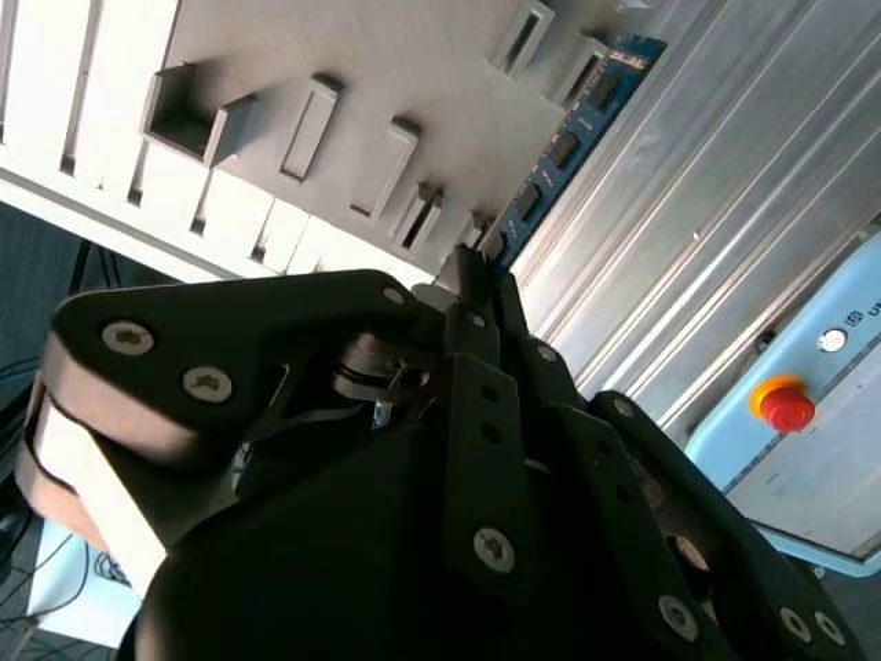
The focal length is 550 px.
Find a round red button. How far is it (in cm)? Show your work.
Position in the image: (788, 409)
Edge pixels: (771, 393), (805, 427)
Size in the image = √((805 - 771)² + (427 - 393)²) = 48 px
Real size ≈ 2.9 cm
Distance = focal length × real size / size in the image = 550 × 2.9 / 48 = 33.2 cm
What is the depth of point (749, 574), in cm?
9.0
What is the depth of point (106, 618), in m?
1.629
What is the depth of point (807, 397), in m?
0.355
